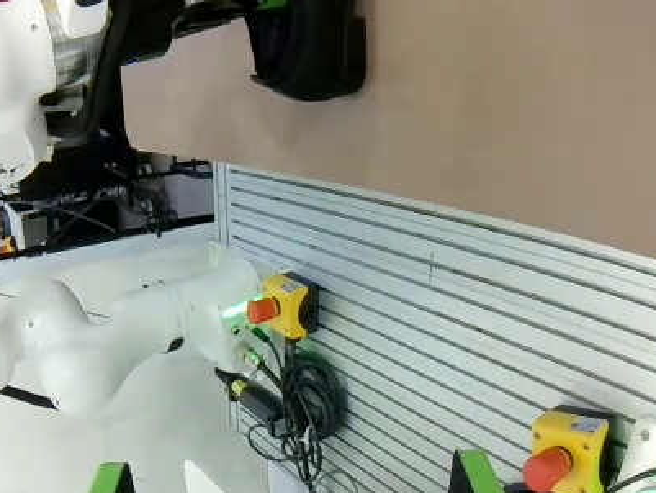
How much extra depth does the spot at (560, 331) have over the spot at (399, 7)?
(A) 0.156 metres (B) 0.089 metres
(B) 0.089 metres
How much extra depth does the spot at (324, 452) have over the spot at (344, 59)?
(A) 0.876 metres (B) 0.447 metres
(B) 0.447 metres
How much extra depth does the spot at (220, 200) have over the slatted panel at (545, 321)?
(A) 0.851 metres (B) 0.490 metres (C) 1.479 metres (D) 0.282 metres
(B) 0.490 metres
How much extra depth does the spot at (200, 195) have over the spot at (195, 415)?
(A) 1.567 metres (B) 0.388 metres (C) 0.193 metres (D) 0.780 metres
(A) 1.567 metres
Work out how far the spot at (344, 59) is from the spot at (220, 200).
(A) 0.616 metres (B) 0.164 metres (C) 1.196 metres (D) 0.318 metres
(A) 0.616 metres
